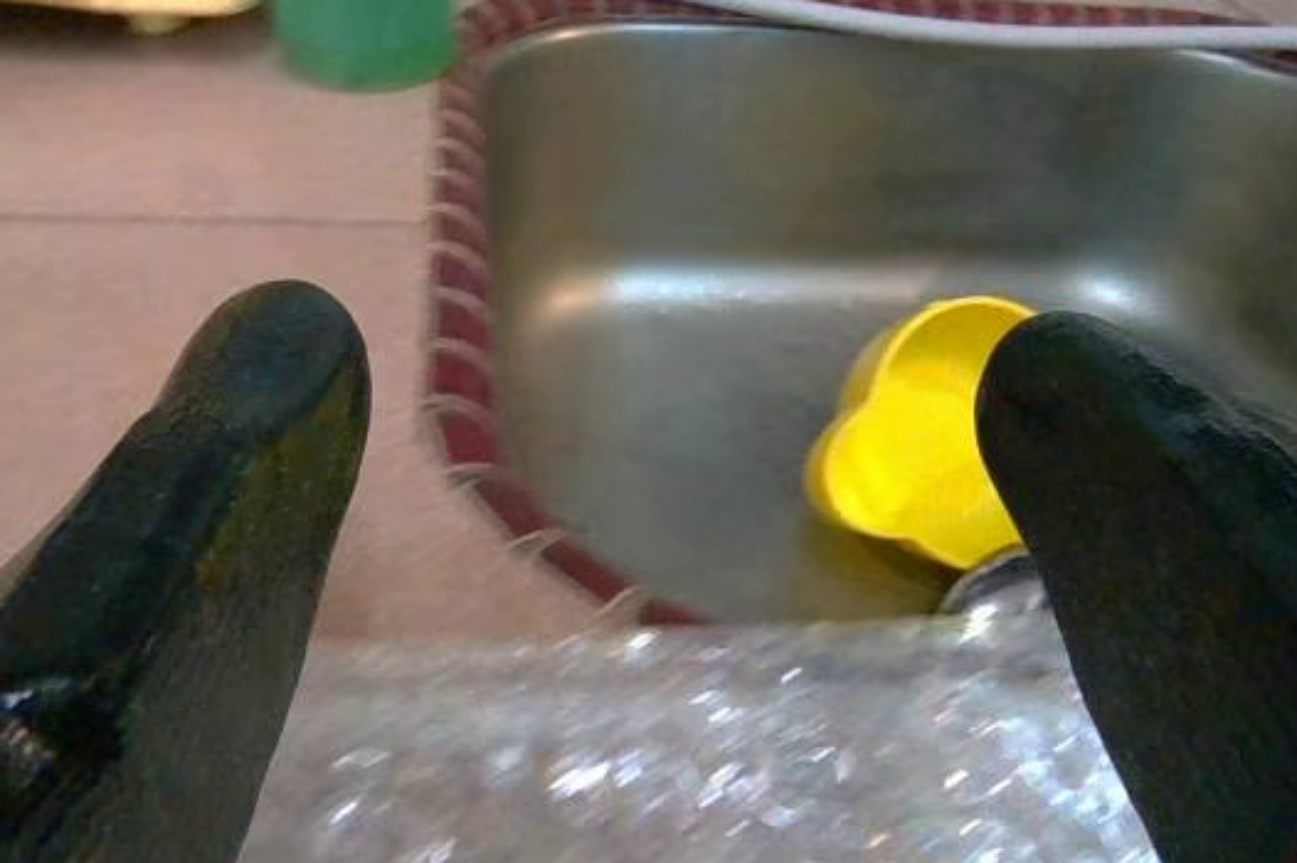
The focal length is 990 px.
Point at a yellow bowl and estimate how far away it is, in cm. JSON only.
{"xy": [916, 457], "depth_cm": 38.7}
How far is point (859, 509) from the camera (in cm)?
36.6
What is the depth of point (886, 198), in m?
0.484
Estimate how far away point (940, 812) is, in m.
0.127
